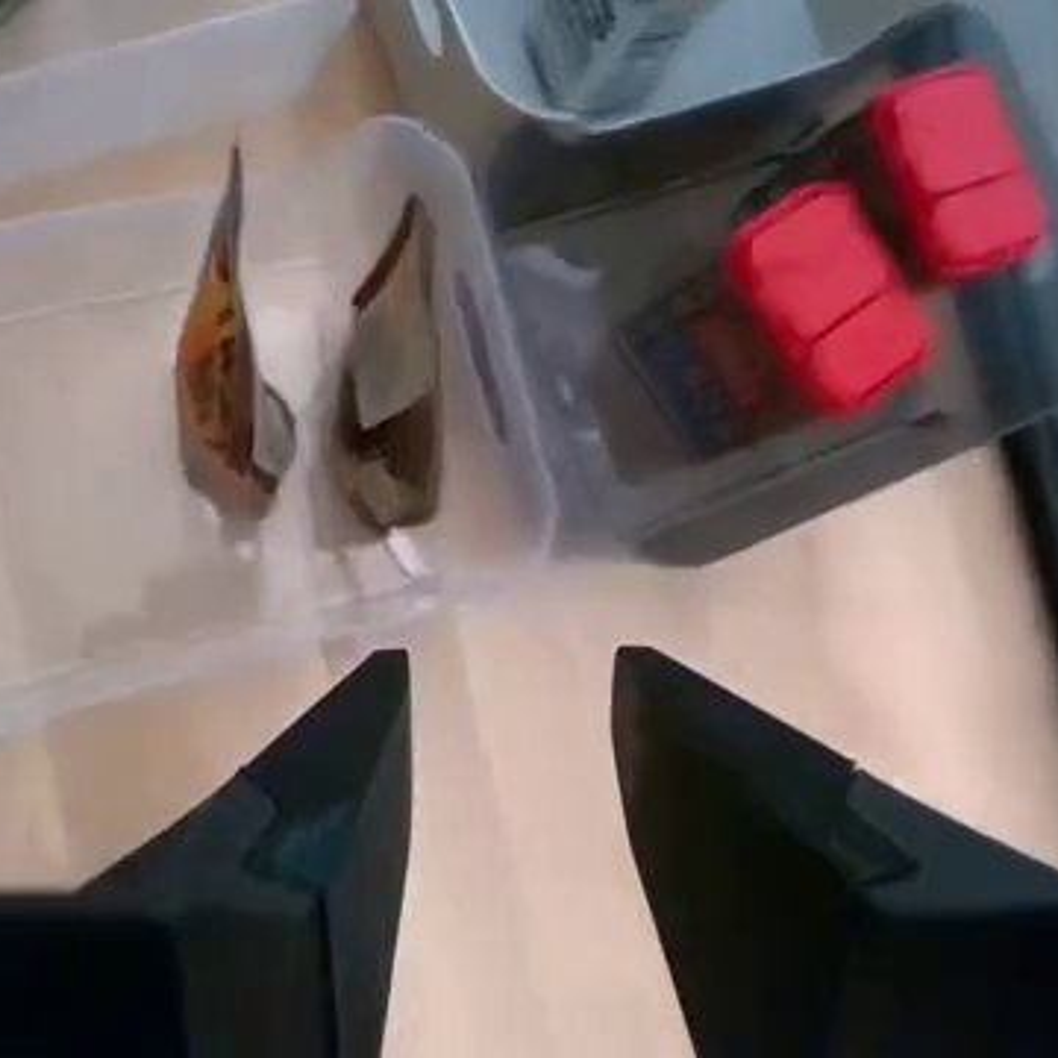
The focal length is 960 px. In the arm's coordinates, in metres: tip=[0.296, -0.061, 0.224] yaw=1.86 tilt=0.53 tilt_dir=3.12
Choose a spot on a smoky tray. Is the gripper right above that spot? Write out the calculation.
Smoky tray: pixel (659, 386)
Spot straight below the gripper: (330, 672)
Gap right in the image ≈ 0.125 m
Gap up in the image ≈ 0.110 m
Image right, in the arm's axes = (cos(yaw), sin(yaw)) = (cos(1.86), sin(1.86)) = (-0.285, 0.958)
Image up, in the arm's axes = (-sin(yaw), cos(yaw)) = (-0.958, -0.285)
Move = gap right × image right + gap up × image up = 0.125 × (-0.285, 0.958) + 0.110 × (-0.958, -0.285) = (-0.141, 0.088) m
Target = tip + move = (0.296, -0.061) + (-0.141, 0.088) = (0.155, 0.027) m
Length of the move = √((-0.141)² + 0.088²) = 0.166 m
Lined up (within 0.02 m)? 0.166 ≥ 0.02, so no
